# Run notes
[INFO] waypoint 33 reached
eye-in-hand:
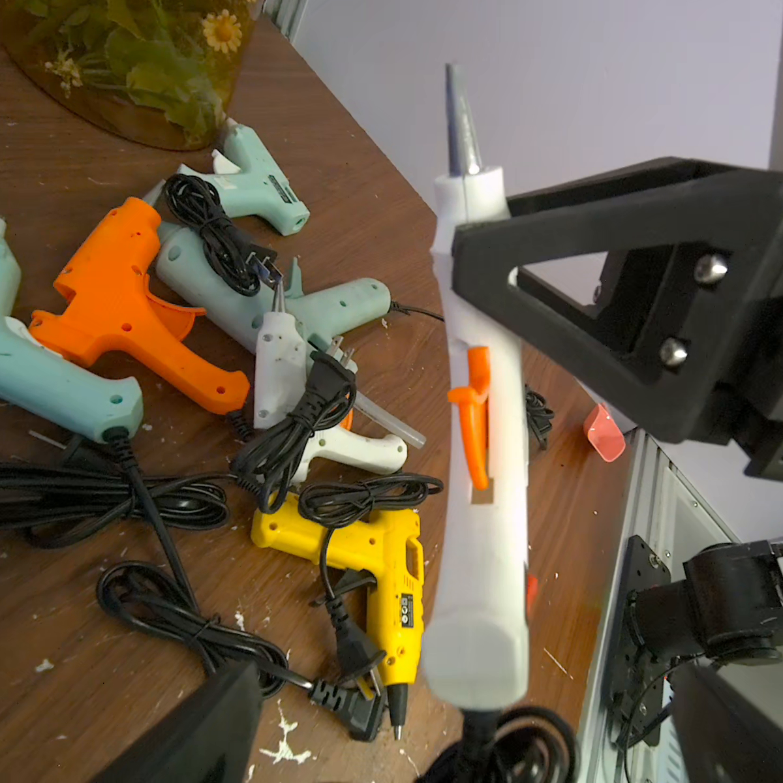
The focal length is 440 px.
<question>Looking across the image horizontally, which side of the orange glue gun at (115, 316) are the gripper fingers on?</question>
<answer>right</answer>
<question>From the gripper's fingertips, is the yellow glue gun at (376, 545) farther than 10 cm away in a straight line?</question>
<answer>yes</answer>
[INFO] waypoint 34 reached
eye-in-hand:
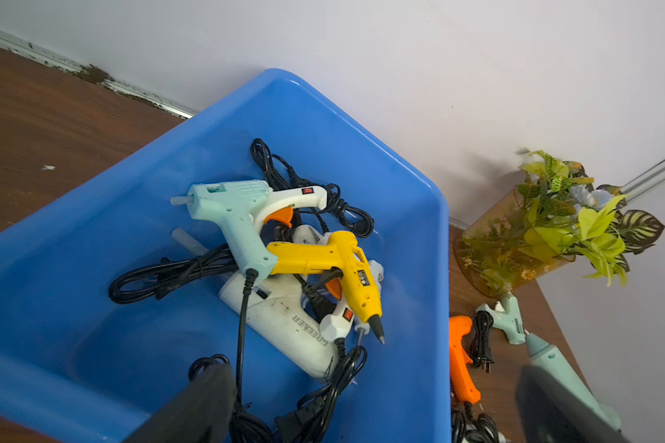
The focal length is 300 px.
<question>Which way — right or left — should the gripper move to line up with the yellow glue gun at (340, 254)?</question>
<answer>left</answer>
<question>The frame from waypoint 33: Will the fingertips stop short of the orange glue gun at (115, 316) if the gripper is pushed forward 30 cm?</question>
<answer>no</answer>
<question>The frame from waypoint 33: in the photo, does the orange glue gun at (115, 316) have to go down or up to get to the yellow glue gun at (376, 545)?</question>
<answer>down</answer>
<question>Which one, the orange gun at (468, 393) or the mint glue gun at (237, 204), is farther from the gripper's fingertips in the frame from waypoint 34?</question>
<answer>orange gun</answer>
